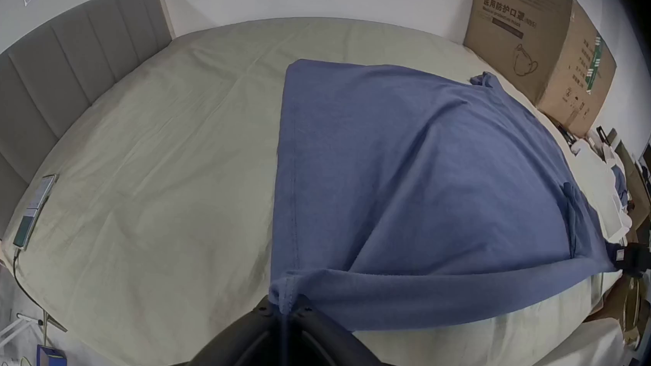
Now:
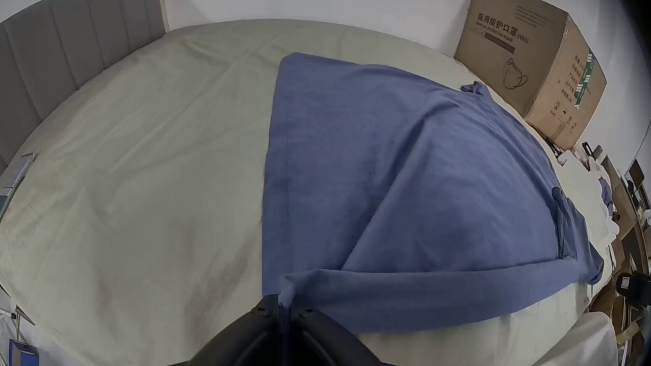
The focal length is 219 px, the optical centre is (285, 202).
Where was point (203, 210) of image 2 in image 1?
[221, 229]
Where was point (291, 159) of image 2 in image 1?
[299, 177]
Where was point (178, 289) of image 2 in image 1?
[203, 301]
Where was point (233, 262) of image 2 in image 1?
[249, 276]
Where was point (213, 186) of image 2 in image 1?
[229, 206]
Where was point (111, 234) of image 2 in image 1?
[140, 253]
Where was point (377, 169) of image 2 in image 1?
[380, 182]
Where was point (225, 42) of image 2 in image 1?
[231, 50]
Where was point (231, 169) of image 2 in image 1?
[244, 189]
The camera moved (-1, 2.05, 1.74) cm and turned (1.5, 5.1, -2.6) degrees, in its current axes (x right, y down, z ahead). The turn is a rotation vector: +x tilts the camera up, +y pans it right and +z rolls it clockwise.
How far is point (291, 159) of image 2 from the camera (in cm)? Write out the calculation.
In image 1: (299, 177)
Lens distortion: small
Without the rotation = (299, 177) rotated by (-1.5, -5.1, 2.6) degrees = (280, 183)
Disparity in y = 183 - 159 = 24 px
Pixels from centre = 183 - 202 = -19 px
Depth = (focal length · move down - pixels from centre · move ahead) / disparity = (219 · 2.05 - (-19) · 1.74) / 24 = (448.95 - (-33.06)) / 24 = 482.01 / 24 = 20.1 cm
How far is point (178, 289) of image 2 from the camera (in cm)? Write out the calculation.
In image 1: (203, 301)
Lens distortion: too large to triangulate
Depth by eye ≈ 12.9 cm
